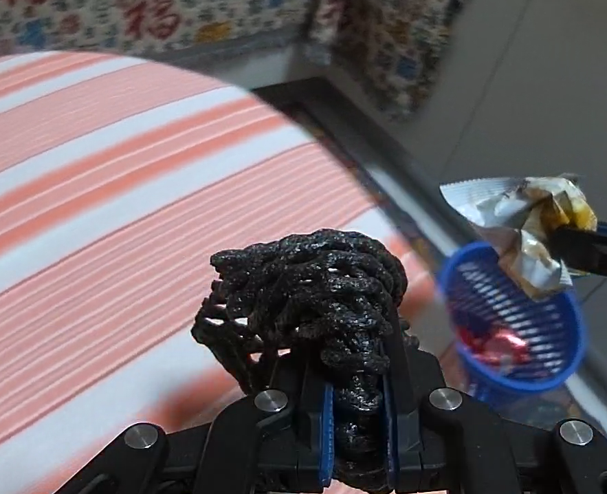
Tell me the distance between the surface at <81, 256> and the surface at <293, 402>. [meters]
0.226 meters

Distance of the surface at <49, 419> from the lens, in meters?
0.195 meters

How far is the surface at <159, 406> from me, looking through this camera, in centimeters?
21.4 centimeters

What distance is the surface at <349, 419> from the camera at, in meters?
0.088 meters

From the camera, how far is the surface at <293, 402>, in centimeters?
8.4 centimeters

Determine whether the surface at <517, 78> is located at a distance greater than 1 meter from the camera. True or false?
false

